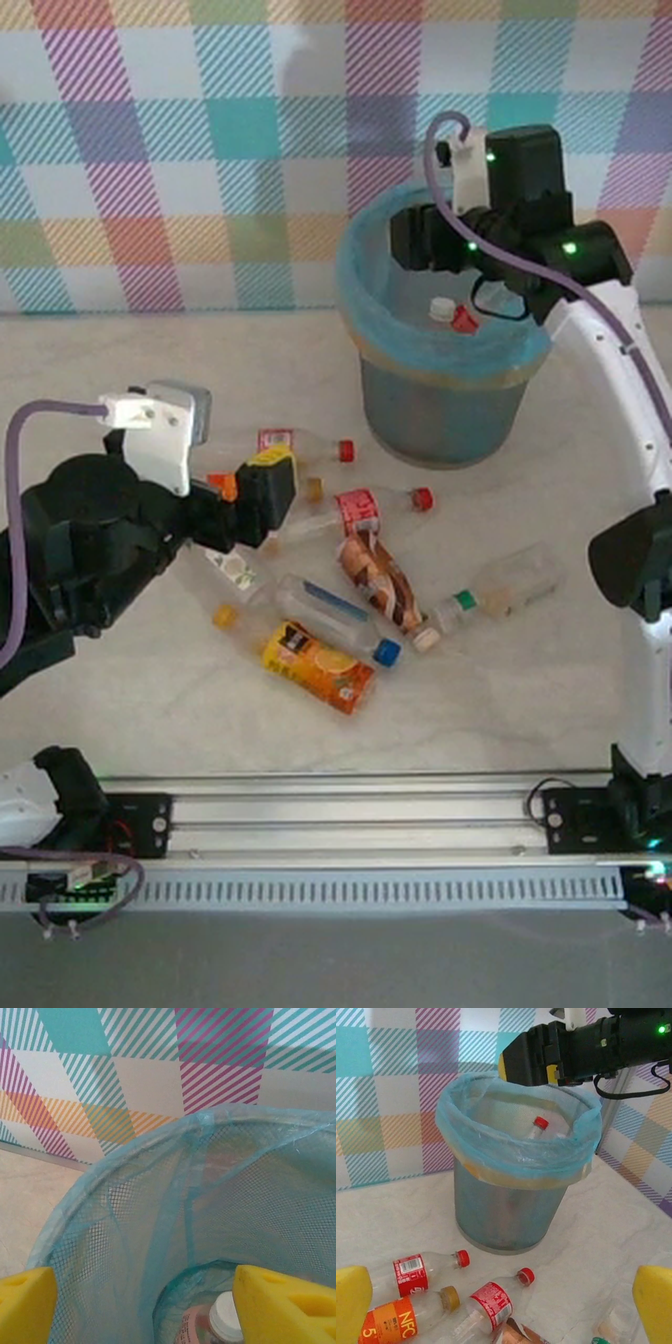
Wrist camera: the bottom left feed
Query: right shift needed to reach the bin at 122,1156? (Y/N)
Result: N
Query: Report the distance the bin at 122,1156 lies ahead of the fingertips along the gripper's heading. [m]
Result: 0.114
